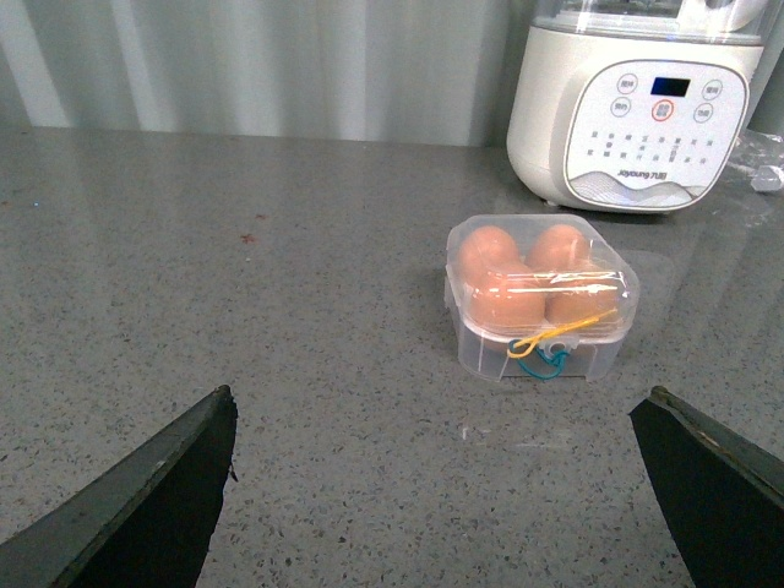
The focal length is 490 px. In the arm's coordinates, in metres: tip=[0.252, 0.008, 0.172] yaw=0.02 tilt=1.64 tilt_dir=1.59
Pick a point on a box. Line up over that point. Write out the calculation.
Box: pixel (600, 353)
Where the gripper would land: below the image
Error right in the image ~ 0.112 m
Error up in the image ~ 0.148 m
Image right, in the arm's axes = (cos(yaw), sin(yaw)) = (cos(0.02), sin(0.02)) = (1.000, 0.020)
Image up, in the arm's axes = (-sin(yaw), cos(yaw)) = (-0.020, 1.000)
Move = error right * image right + error up * image up = 0.112 * (1.000, 0.020) + 0.148 * (-0.020, 1.000) = (0.109, 0.150) m
New position = tip + move = (0.252, 0.008) + (0.109, 0.150) = (0.361, 0.158) m
Length of the move = sqrt(0.109**2 + 0.150**2) = 0.185 m
Lined up before moving (within 0.02 m)? 0.185 >= 0.02, so no
